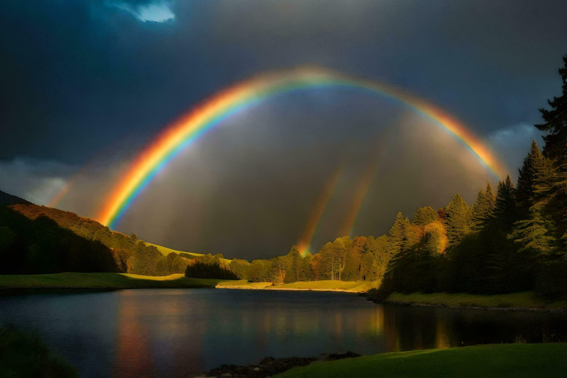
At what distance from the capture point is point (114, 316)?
64.2 m

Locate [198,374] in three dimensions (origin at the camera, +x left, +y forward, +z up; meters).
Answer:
(5.67, 26.73, -12.31)

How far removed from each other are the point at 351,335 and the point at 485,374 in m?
29.4

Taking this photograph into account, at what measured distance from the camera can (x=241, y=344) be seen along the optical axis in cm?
4003

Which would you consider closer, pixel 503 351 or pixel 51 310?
pixel 503 351

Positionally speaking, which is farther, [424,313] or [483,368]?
[424,313]

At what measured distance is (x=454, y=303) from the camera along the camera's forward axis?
257 feet

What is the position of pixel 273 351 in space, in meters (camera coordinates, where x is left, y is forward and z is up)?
(0.88, 36.12, -14.55)

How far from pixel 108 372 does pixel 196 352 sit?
8836 millimetres

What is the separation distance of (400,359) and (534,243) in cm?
5251

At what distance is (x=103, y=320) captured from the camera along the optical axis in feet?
189

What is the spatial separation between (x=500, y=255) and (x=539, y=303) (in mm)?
12281

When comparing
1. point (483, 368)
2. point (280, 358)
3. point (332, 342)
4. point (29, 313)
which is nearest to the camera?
point (483, 368)

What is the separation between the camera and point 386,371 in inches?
747

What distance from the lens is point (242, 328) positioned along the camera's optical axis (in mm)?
51562

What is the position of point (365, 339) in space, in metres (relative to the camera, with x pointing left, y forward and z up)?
(-8.49, 41.75, -15.60)

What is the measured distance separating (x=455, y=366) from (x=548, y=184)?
2246 inches

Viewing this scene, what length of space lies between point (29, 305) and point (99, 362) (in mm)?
51927

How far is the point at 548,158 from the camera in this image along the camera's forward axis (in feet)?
162

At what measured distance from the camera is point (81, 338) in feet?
135

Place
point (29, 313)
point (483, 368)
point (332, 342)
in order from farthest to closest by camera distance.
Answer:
point (29, 313) > point (332, 342) > point (483, 368)

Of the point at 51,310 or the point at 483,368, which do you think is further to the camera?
the point at 51,310

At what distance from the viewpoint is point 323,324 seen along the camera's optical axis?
56156 millimetres
